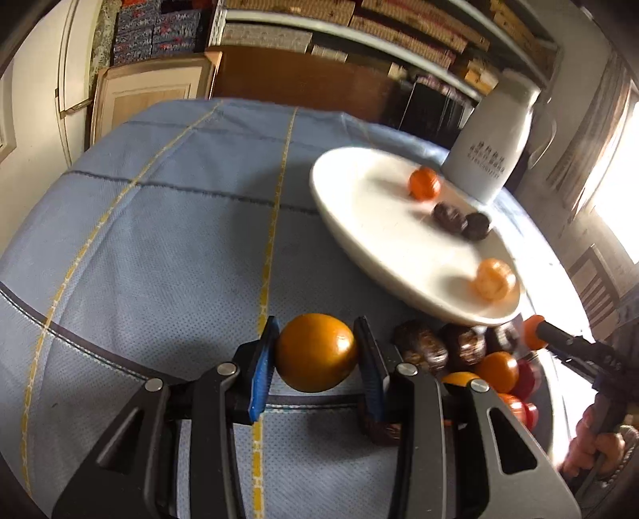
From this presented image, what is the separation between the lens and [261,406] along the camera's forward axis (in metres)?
0.072

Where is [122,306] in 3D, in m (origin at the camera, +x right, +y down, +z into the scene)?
(-0.123, 0.028, 0.119)

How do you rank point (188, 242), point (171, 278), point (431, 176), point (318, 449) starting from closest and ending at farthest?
1. point (318, 449)
2. point (171, 278)
3. point (188, 242)
4. point (431, 176)

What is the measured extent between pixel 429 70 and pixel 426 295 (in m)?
1.293

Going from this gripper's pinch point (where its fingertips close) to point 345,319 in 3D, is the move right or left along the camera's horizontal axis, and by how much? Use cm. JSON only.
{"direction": "right", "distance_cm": 2.0}

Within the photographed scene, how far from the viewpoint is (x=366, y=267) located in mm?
155

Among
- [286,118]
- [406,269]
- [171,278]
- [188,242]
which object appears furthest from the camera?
[286,118]

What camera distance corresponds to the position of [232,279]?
0.158 meters

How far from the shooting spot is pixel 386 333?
0.161 m

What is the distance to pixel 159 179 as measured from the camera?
20.4 centimetres

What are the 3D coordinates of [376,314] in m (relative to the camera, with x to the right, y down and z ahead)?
(0.043, 0.037, 0.169)

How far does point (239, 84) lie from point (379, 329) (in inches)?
43.90

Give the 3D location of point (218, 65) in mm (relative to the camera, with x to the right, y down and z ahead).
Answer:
(-411, -832, 722)

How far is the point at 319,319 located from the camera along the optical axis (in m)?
0.101

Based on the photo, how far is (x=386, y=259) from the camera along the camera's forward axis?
0.642 ft

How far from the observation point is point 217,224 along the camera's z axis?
18.6 cm

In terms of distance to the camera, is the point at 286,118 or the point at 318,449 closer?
the point at 318,449

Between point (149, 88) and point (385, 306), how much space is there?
1.216 meters

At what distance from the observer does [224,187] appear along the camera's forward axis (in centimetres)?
22.1

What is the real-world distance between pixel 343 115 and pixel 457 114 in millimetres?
853

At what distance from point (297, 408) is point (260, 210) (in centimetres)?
16.2

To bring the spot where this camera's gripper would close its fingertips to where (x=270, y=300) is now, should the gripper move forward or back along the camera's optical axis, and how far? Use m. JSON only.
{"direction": "forward", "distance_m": 0.025}

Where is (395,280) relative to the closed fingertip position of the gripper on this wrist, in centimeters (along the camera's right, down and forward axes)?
(4.7, -2.5, 0.8)

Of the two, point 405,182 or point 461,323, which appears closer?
point 461,323

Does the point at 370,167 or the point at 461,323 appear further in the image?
the point at 370,167

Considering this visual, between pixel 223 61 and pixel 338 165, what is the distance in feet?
3.253

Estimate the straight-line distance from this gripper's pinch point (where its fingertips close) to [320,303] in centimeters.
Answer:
3.4
